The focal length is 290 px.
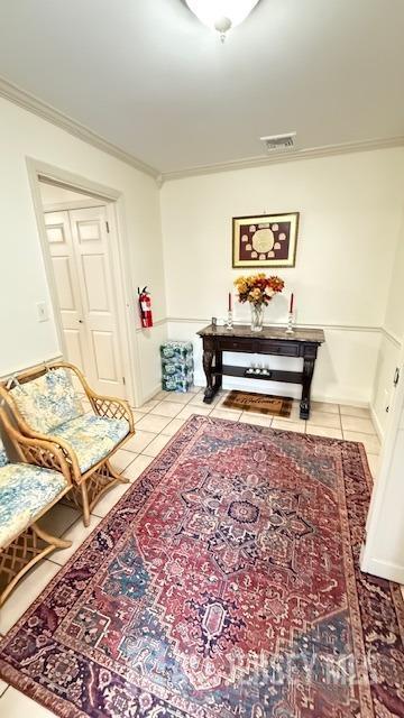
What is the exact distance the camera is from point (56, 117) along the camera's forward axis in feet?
6.39

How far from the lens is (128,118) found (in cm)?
205

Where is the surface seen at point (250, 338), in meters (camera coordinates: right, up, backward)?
(0.49, 0.21, -2.91)

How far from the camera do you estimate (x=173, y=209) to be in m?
3.36

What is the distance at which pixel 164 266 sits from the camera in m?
3.57

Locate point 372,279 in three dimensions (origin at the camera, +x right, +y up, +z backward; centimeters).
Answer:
(164, 77, -282)

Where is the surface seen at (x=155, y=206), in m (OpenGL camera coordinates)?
(-0.53, 1.72, -3.29)

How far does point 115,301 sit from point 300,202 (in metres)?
2.09

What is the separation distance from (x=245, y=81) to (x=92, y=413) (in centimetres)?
238

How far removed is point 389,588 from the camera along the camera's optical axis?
4.55 ft

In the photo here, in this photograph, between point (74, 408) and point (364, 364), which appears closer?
point (74, 408)

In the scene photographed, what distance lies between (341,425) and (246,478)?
1.23 metres

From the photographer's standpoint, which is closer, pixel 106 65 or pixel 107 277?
pixel 106 65

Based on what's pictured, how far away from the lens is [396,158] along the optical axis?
8.24ft

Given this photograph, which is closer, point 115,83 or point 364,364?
point 115,83

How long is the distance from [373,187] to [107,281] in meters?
2.64

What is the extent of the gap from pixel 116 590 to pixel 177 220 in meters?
3.36

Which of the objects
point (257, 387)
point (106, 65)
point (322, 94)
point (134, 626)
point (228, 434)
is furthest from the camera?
point (257, 387)

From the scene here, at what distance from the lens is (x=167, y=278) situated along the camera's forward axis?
3605mm

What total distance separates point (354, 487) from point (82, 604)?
1.75m

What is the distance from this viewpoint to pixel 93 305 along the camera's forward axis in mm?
3143

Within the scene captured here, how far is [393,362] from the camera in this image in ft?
7.94

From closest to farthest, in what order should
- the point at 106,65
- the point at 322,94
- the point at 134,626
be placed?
the point at 134,626
the point at 106,65
the point at 322,94
